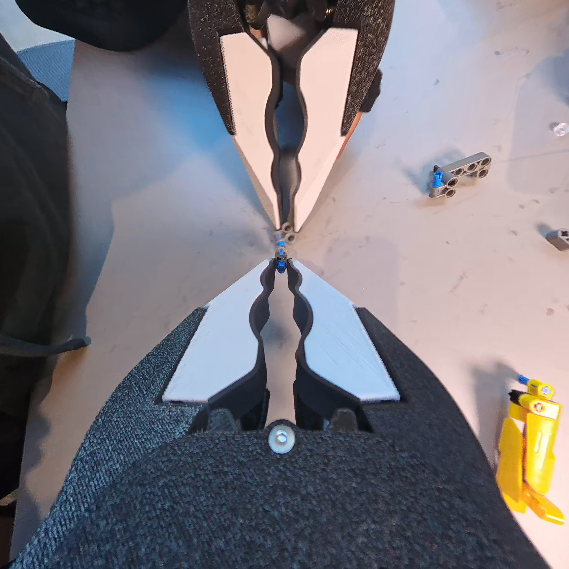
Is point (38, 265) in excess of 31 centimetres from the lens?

nope

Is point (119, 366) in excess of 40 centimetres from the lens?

nope

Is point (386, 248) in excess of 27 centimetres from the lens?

nope

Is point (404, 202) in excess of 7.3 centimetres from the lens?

yep

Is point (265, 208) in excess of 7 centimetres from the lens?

yep

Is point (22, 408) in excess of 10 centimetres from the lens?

yep

